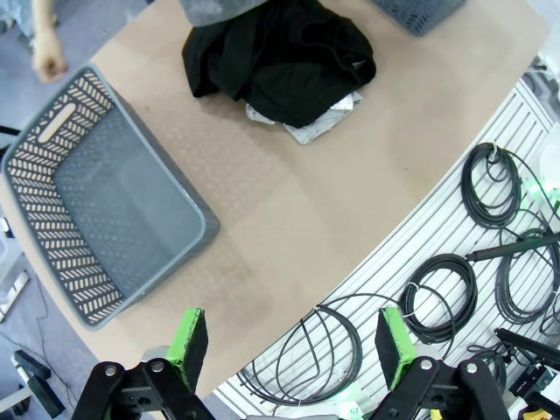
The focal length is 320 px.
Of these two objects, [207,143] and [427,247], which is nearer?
[207,143]

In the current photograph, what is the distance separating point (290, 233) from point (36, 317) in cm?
173.3

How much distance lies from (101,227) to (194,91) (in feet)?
0.866

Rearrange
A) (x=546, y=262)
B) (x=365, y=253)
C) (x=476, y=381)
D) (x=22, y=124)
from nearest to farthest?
1. (x=476, y=381)
2. (x=365, y=253)
3. (x=546, y=262)
4. (x=22, y=124)

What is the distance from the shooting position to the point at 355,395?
0.562 metres

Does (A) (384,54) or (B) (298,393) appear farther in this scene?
(B) (298,393)

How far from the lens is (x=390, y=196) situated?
1.484ft

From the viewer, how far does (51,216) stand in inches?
15.93

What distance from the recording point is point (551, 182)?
1.762 ft

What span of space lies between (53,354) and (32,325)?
210 mm

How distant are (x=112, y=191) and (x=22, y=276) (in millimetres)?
1510

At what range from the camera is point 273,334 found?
0.446 meters

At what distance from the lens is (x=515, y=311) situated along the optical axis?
1.840 feet

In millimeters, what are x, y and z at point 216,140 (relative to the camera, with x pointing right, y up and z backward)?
(-94, 103, -466)

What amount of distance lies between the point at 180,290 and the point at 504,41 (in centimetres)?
76.2

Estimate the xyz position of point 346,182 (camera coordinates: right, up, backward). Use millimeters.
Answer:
(98, 38, -456)

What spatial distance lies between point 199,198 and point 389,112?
1.034 feet

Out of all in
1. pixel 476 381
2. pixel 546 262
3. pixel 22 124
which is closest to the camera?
pixel 476 381

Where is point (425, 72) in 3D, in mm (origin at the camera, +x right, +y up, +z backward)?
(247, 230, -461)

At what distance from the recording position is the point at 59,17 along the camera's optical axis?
1.441 metres

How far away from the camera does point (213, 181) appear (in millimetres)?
462

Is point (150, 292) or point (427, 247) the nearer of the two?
point (150, 292)

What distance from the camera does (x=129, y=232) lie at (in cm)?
45.7
